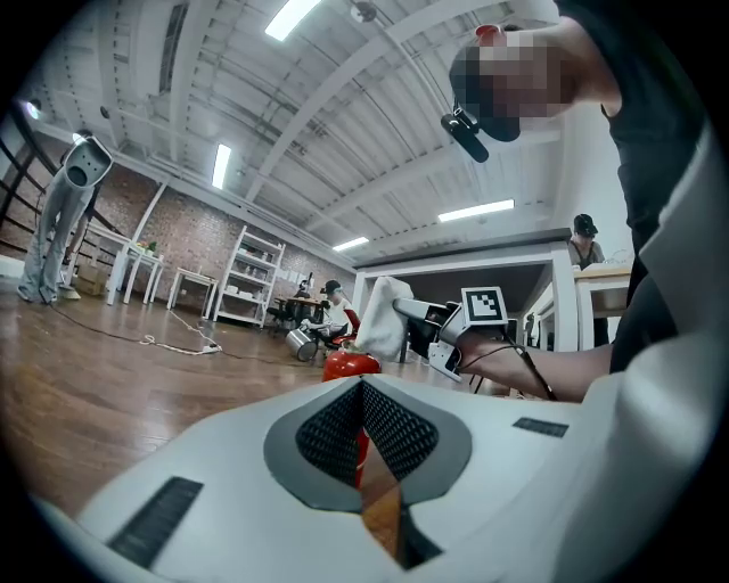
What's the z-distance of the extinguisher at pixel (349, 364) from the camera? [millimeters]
323 mm
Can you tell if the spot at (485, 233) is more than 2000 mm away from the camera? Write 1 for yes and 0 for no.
1
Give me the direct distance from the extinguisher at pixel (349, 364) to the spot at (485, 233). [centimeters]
468.0 cm
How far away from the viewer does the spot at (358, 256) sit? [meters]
5.825 m
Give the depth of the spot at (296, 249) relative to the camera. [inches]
184.0 in
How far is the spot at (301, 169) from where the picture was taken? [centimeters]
271.0 cm
